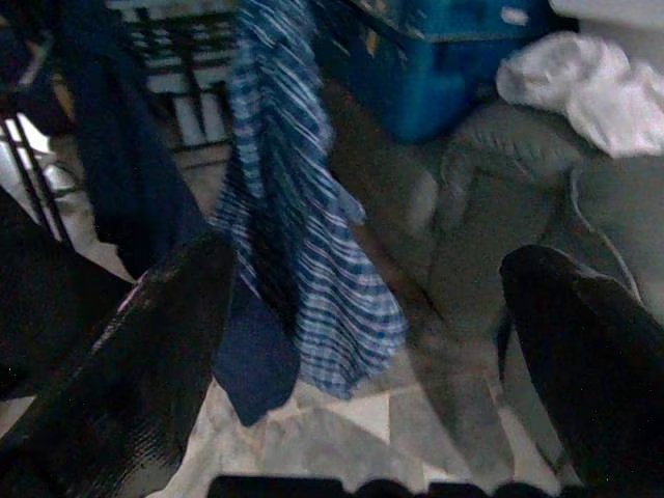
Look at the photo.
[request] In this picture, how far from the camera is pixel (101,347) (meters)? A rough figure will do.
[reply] 0.06 m
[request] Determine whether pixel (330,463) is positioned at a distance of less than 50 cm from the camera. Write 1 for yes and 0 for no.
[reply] 0
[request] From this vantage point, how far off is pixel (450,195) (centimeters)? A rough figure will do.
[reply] 73 cm
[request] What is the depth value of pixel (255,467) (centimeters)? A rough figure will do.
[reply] 78 cm
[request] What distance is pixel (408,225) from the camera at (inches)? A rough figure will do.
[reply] 33 in
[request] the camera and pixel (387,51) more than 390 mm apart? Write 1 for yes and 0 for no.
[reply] 1
